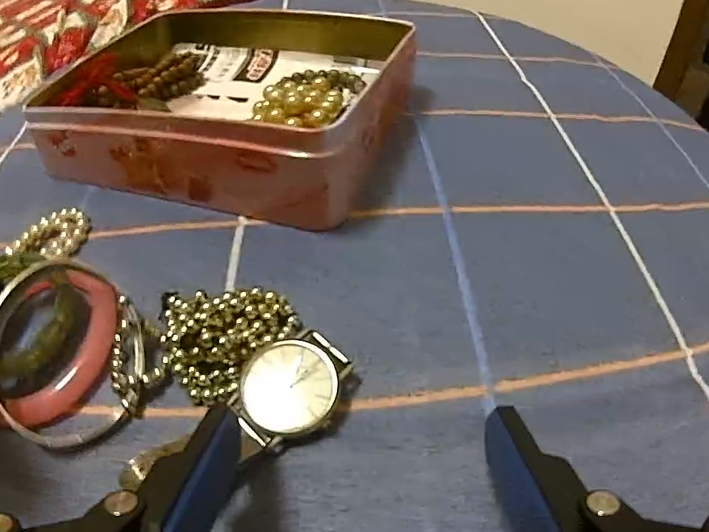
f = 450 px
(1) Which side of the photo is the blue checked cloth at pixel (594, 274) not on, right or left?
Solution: left
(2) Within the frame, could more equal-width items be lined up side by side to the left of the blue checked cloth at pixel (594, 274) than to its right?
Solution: yes
